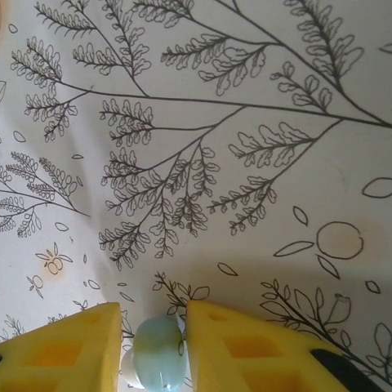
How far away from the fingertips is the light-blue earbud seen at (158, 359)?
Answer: 0.012 m.
